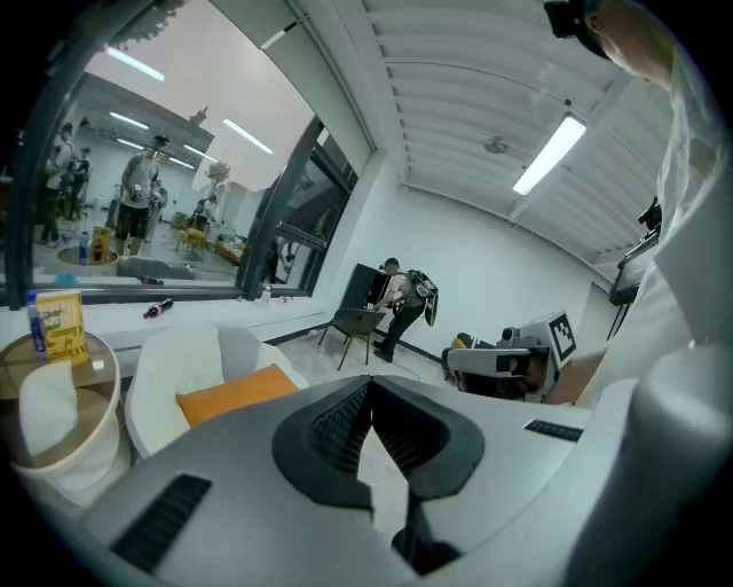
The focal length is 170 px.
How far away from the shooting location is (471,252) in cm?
254.2

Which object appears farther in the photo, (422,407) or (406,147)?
(406,147)

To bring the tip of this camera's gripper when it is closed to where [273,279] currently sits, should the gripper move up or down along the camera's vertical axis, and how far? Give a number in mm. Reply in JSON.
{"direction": "up", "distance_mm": 196}

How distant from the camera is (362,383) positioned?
9.5cm

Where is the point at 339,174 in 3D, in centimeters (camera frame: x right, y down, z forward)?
(-29.8, -128.2, 166.3)

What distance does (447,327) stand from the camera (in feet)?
8.85

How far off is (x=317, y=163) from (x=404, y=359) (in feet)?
8.68

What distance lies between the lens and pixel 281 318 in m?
1.45

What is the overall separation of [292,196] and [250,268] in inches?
28.86

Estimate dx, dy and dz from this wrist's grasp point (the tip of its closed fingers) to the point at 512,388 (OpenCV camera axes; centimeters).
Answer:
(18.1, 7.1, 5.8)

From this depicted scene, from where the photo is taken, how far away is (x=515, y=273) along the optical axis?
7.727ft

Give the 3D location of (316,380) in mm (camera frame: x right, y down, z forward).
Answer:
(-420, 734, 1326)

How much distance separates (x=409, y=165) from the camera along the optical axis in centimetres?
246.5

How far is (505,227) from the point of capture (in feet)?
7.74

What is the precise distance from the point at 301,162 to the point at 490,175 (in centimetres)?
239.1

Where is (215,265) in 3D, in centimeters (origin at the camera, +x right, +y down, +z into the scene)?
(-122.6, -21.9, 113.6)

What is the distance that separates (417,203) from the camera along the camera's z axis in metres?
2.72

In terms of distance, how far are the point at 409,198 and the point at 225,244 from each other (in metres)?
2.77

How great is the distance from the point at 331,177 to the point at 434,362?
3.04 metres

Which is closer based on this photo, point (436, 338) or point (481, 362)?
point (481, 362)

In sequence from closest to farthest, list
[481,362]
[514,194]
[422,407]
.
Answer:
[422,407], [481,362], [514,194]

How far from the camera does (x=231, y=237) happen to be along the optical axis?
115.1cm

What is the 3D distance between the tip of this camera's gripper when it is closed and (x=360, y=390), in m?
0.02

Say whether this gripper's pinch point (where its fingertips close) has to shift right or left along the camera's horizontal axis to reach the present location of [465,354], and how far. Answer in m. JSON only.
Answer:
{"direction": "right", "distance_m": 0.106}

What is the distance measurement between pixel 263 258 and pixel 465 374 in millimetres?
1534

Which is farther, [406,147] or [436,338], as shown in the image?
[436,338]

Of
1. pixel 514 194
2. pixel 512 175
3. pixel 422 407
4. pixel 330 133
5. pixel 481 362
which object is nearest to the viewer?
pixel 422 407
